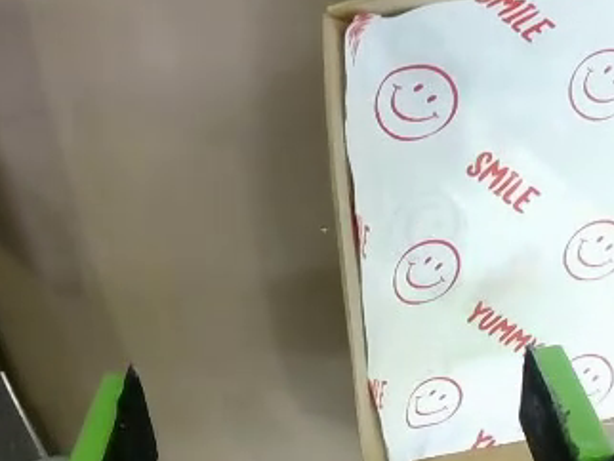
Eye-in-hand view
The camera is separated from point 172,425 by 192mm.
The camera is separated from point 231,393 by 186mm.
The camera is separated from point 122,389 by 128mm.
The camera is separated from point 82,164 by 155mm.
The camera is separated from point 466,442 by 196mm.
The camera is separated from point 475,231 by 164mm.
